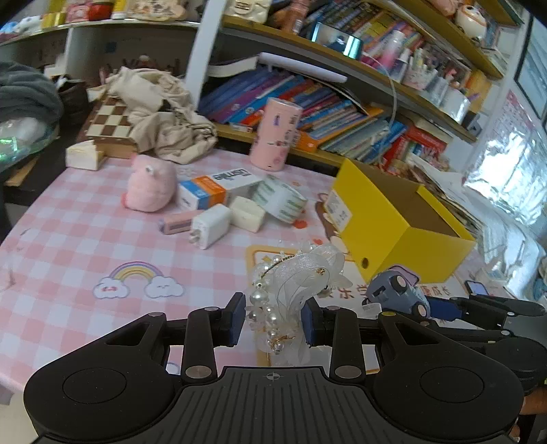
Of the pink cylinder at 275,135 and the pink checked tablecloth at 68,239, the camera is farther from the pink cylinder.
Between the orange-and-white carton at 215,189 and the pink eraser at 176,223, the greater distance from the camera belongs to the orange-and-white carton.
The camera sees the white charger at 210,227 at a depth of 31.3 centimeters.
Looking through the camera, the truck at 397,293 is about 17.8 centimeters away.
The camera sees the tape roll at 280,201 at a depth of 38.7 centimeters.
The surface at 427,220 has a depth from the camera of 51.8 centimeters.
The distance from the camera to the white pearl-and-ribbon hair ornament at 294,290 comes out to 14.3 centimeters.
